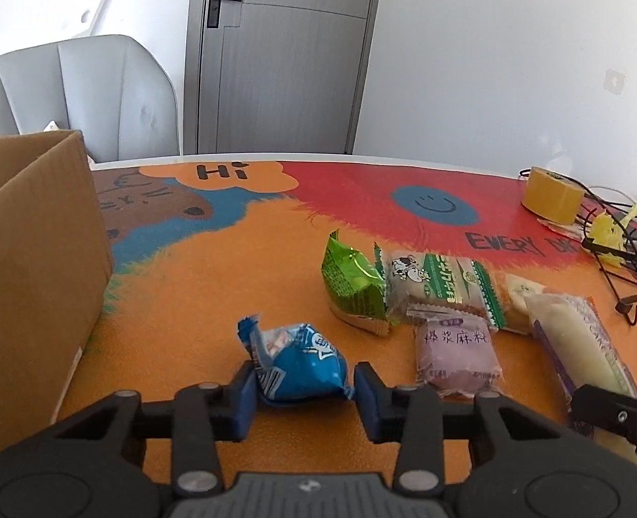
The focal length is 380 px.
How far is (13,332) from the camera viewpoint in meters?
0.091

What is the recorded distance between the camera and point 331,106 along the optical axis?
1.850m

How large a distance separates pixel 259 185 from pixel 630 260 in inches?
17.86

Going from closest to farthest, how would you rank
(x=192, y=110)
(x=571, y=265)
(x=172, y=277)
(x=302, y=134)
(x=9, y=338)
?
(x=9, y=338)
(x=172, y=277)
(x=571, y=265)
(x=192, y=110)
(x=302, y=134)

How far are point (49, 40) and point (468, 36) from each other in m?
1.725

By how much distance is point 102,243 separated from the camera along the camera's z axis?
16.2cm

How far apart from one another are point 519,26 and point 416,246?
3.191 feet

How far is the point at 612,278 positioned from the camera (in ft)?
1.043

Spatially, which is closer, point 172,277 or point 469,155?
point 172,277

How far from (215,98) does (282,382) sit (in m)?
1.785

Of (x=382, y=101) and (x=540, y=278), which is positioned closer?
(x=540, y=278)

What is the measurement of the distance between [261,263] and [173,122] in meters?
0.649

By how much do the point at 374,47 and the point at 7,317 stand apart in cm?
192.7

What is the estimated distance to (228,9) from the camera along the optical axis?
4.662 feet

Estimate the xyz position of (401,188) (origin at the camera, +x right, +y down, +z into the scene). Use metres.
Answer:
(0.091, -0.077, 0.402)

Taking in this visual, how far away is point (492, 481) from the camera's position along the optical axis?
0.179 feet

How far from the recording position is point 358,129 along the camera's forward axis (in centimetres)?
191.0

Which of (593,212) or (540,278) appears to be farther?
(593,212)

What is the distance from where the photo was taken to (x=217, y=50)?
59.80 inches

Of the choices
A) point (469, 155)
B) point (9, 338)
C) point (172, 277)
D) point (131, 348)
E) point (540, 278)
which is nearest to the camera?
point (9, 338)

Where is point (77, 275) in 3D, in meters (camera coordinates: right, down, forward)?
(-0.103, 0.006, 0.138)

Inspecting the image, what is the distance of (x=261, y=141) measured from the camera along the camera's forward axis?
185.7 cm

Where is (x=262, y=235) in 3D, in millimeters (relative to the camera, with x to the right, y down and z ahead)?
(-41, -17, 280)
